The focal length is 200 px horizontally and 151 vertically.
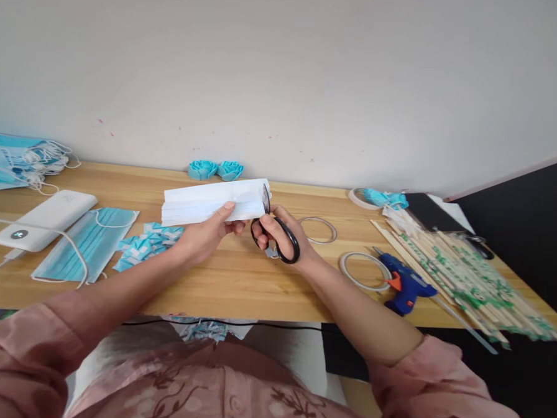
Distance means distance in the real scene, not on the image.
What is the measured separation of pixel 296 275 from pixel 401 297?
17.0 cm

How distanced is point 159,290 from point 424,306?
0.446 metres

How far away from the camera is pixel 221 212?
259 millimetres

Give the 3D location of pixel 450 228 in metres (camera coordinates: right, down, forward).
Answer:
(0.408, 0.064, 0.606)

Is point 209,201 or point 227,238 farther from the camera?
point 227,238

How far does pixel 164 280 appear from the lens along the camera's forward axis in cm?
23.2

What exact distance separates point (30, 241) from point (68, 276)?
0.096 meters

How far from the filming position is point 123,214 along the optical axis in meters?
0.313

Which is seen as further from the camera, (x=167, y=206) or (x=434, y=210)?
(x=434, y=210)

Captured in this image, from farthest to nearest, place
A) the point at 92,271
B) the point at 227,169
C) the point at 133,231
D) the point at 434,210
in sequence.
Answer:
the point at 434,210, the point at 227,169, the point at 133,231, the point at 92,271

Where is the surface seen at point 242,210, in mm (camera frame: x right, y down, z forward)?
(-53, 4, 278)

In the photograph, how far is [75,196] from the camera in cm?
27.8

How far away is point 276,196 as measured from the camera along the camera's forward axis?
510 mm

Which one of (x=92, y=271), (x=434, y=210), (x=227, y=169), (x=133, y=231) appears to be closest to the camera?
(x=92, y=271)

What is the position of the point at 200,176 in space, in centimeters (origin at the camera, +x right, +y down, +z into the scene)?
(-18.4, -10.4, 43.3)

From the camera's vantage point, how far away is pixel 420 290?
15.58 inches

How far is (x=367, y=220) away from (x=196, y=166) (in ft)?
1.437

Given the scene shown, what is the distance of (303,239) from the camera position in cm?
29.1

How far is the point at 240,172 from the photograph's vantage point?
1.517 ft

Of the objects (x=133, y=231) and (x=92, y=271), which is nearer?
(x=92, y=271)

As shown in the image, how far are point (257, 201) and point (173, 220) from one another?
0.126 m

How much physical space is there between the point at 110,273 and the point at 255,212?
252mm

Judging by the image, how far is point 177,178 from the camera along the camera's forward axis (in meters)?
0.429
